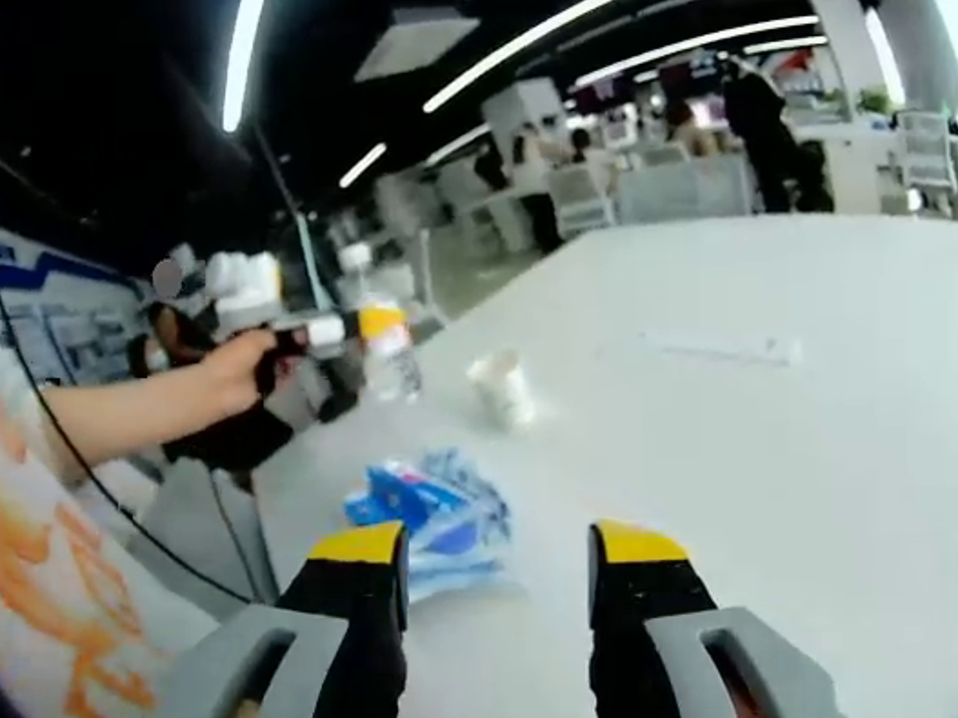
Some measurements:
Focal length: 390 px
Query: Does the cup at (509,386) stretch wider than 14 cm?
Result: nope
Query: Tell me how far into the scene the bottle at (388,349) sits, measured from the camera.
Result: 35.9 cm
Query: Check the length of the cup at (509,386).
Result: 9.7 cm
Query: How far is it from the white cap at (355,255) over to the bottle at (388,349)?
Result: 10.9 cm
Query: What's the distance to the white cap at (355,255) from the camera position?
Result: 37.6 cm
